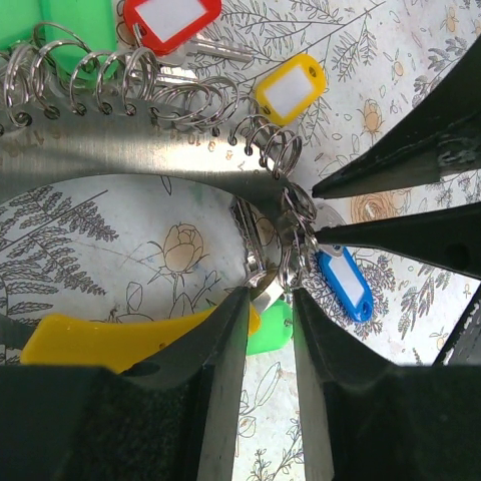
Operator: Picture this frame reflected across its horizontal center line. On which side of the red tag at x=169, y=22, right or left, does the blue-tagged key at x=346, y=280 land?
Robot: right
Operator: Does moving the blue-tagged key at x=346, y=280 to the image centre require increasing its x-coordinate?
Robot: no
Operator: If something were placed exactly halfway between the yellow key at x=297, y=84 and the red tag at x=169, y=22, would it appear to the right of the yellow key at x=297, y=84?
Robot: no
